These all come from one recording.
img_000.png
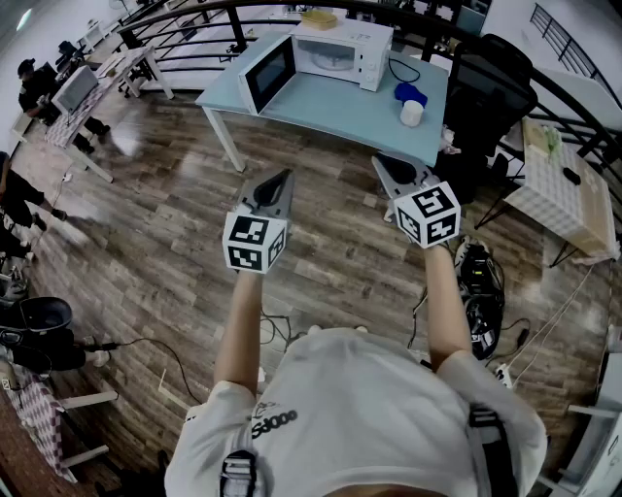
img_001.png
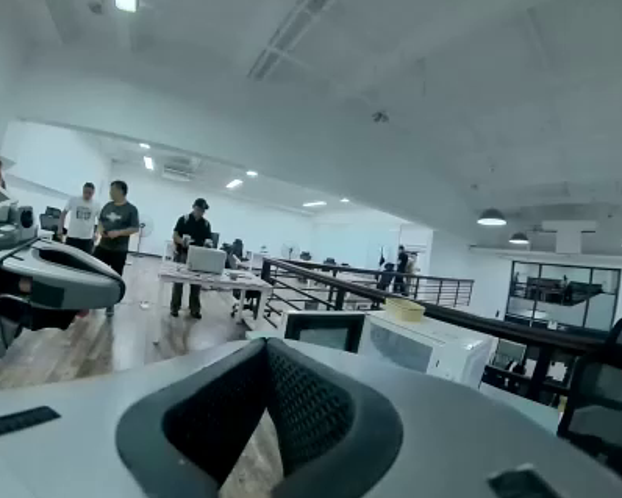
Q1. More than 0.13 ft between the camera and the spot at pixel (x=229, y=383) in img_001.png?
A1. yes

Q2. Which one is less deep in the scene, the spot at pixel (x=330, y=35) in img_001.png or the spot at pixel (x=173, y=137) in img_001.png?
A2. spot at pixel (x=330, y=35) in img_001.png

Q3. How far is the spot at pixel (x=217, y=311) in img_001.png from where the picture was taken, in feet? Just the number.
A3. 11.5

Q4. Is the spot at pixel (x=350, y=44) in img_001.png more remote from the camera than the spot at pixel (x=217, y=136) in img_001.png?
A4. no

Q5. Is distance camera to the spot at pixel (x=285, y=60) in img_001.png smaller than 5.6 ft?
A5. no

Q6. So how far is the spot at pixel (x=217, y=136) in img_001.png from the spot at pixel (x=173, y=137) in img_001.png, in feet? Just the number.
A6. 1.8

